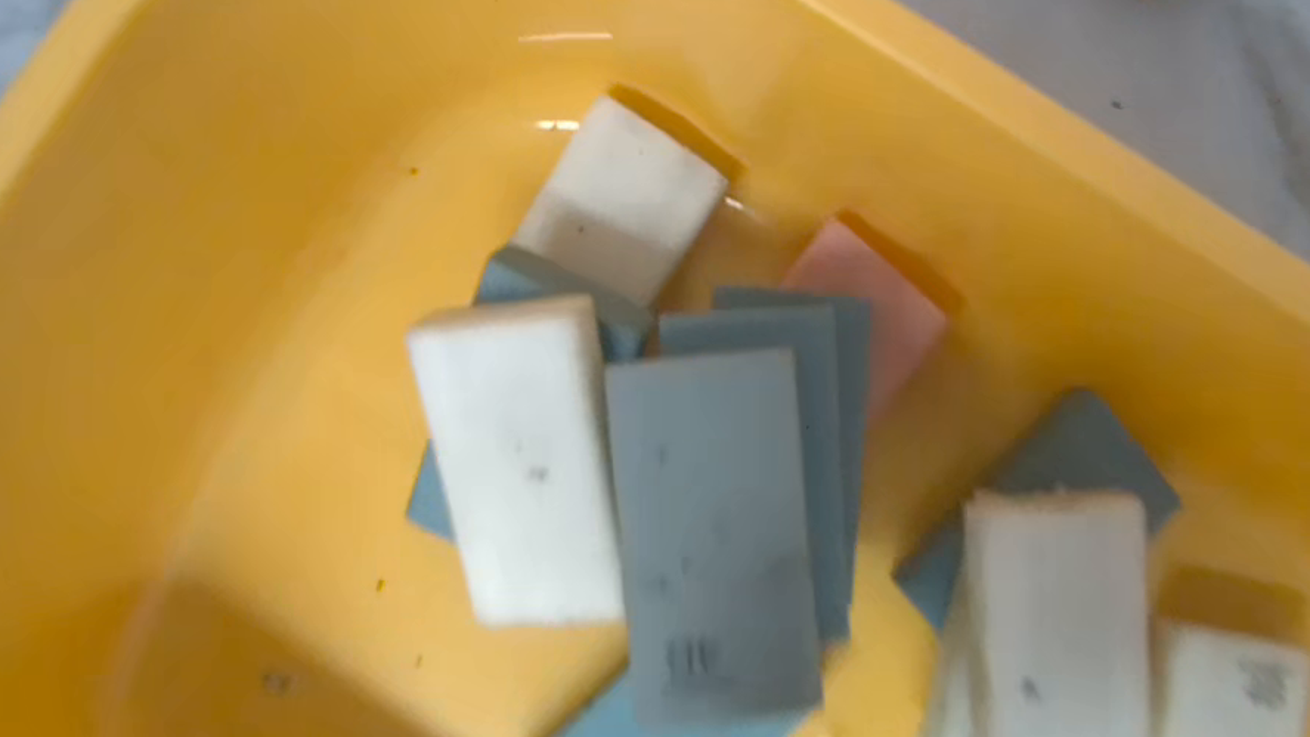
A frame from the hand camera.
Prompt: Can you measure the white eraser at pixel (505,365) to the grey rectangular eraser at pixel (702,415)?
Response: 2.8 cm.

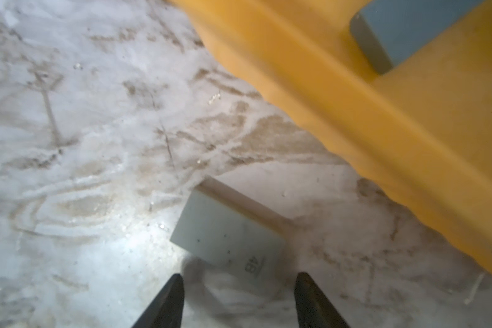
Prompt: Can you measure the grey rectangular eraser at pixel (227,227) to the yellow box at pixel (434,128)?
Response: 9.5 cm.

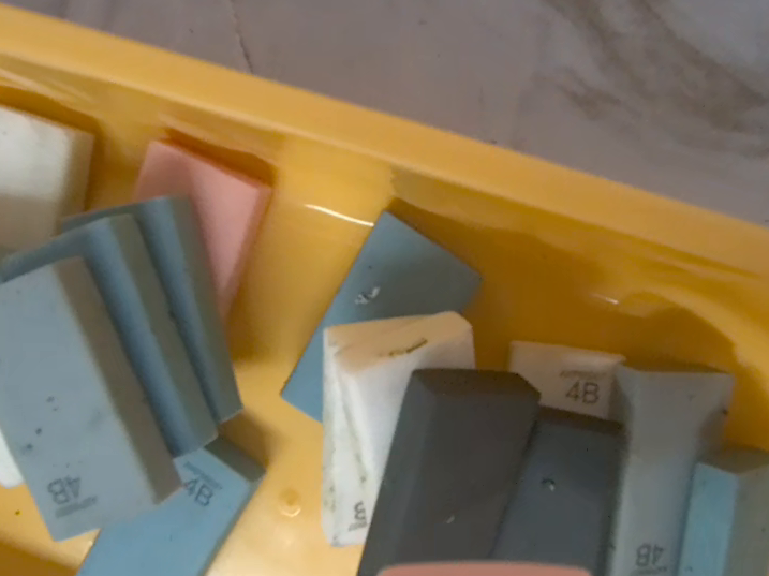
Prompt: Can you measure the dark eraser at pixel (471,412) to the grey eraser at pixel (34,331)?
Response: 7.7 cm.

